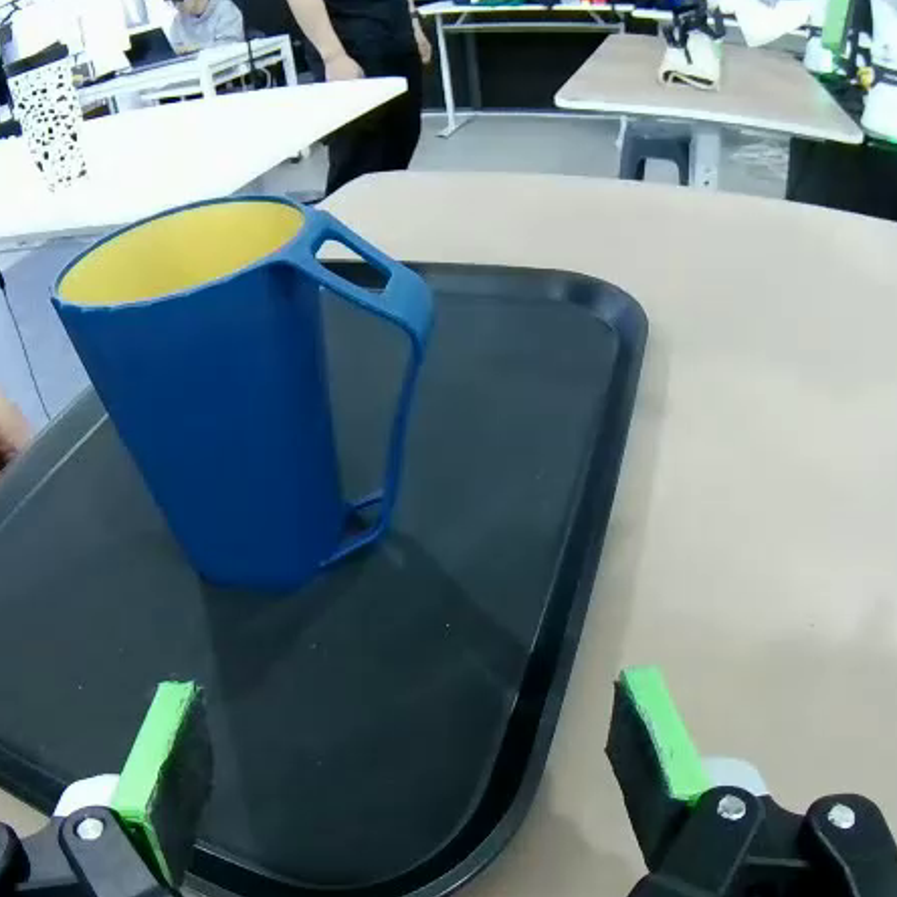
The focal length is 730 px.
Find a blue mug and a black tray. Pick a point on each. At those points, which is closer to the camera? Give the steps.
Blue mug: at (188, 312), depth ≈ 17.2 cm
Black tray: at (384, 700), depth ≈ 21.3 cm
Depths: 17.2 < 21.3
Closer to the camera: blue mug
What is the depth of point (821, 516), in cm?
24.9
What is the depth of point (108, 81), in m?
3.184
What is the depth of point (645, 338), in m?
0.324
